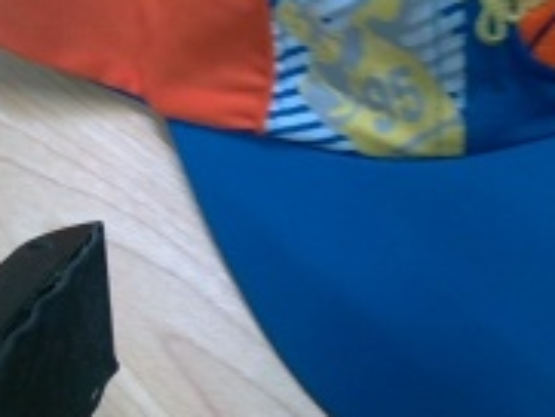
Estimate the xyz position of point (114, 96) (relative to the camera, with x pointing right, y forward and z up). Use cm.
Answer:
(-4.3, 17.9, 3.0)

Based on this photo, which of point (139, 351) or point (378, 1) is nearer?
point (378, 1)

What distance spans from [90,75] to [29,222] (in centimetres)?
4.1

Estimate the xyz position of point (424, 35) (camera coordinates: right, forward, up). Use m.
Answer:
(0.028, 0.124, 0.032)

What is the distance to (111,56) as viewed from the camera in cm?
16.9

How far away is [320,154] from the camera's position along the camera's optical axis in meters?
0.155

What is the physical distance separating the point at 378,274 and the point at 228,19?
6.5 cm

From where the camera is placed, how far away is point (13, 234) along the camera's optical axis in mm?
161

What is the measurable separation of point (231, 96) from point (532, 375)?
9.1cm

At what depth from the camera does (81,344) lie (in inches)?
3.41

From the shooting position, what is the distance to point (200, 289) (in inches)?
6.15

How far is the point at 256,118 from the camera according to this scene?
0.506 ft

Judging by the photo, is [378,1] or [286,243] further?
[286,243]

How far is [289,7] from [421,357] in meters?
0.078

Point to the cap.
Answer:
[449,157]

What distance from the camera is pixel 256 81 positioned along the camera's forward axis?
15.0 cm

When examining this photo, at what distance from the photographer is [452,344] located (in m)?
0.143

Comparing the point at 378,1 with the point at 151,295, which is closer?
the point at 378,1
